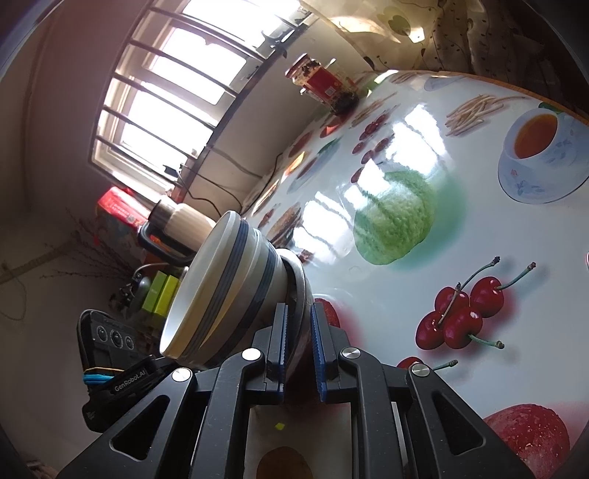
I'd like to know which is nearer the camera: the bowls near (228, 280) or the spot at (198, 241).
the bowls near (228, 280)
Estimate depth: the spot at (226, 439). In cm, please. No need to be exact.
4 centimetres
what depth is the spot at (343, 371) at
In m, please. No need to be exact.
0.07 metres
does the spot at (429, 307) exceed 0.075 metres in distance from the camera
yes
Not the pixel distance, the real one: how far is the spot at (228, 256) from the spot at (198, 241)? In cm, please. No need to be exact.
53 centimetres
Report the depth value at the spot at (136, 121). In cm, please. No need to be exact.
59 centimetres
